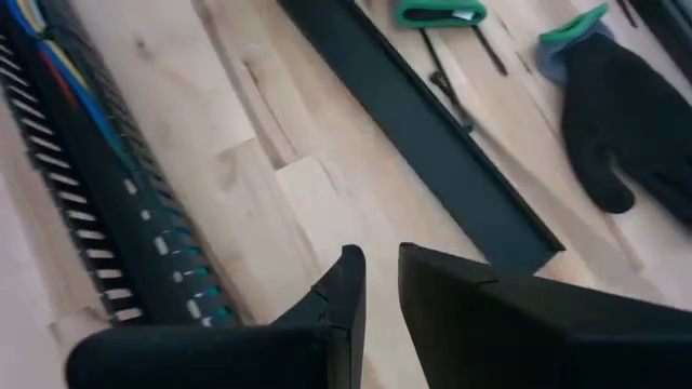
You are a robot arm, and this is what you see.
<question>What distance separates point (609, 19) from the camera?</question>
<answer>Depth: 31.8 cm.</answer>
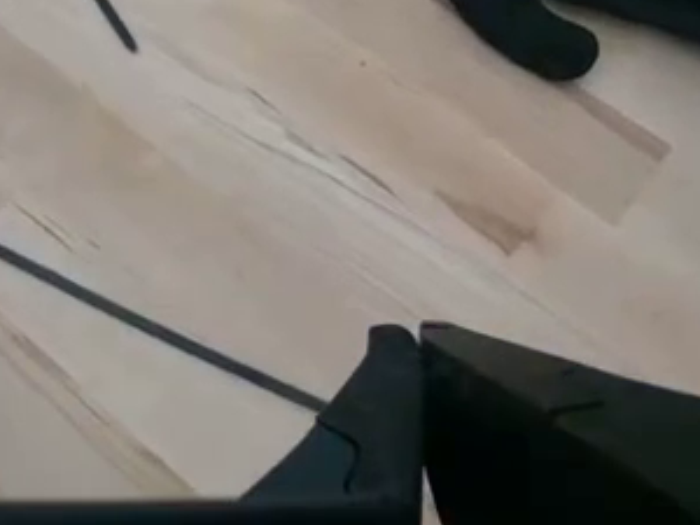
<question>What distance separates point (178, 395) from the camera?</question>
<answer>Depth: 28.2 cm.</answer>
